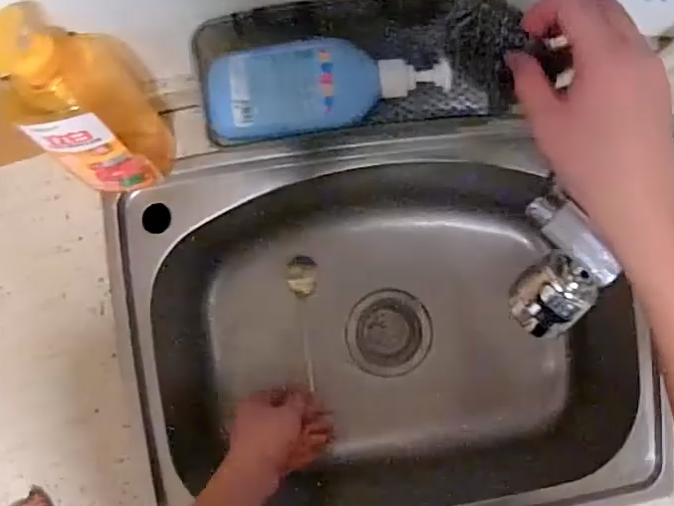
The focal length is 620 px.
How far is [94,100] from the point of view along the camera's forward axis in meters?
0.470

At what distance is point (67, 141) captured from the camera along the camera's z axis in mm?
453

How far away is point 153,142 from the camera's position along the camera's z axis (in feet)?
1.795

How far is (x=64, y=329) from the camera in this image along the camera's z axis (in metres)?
0.580

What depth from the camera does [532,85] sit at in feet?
1.066

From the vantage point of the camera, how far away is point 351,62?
45.6cm

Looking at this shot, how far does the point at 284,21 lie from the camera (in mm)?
451
